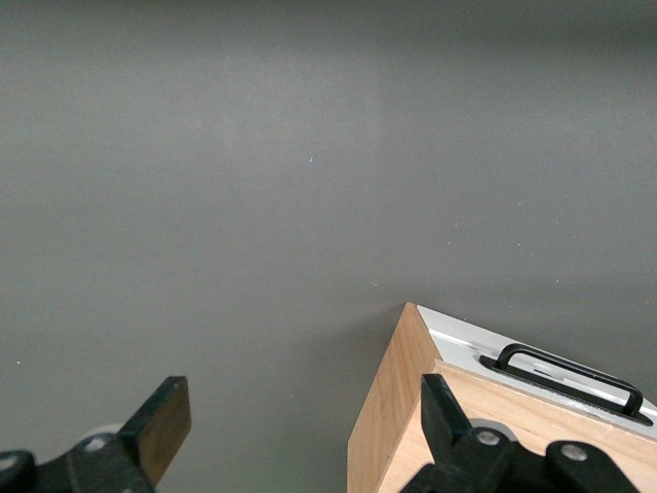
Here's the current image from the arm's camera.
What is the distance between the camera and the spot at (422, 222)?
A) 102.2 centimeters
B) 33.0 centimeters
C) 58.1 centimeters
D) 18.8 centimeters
C

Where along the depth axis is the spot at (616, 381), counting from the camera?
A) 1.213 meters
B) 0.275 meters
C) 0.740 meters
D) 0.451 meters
D

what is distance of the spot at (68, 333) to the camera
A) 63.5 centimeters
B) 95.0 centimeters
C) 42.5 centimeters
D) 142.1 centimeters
A

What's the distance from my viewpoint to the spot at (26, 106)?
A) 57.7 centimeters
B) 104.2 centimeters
A

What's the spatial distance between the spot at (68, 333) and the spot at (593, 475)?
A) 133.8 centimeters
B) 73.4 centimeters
B

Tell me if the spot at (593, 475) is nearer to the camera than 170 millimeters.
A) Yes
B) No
A

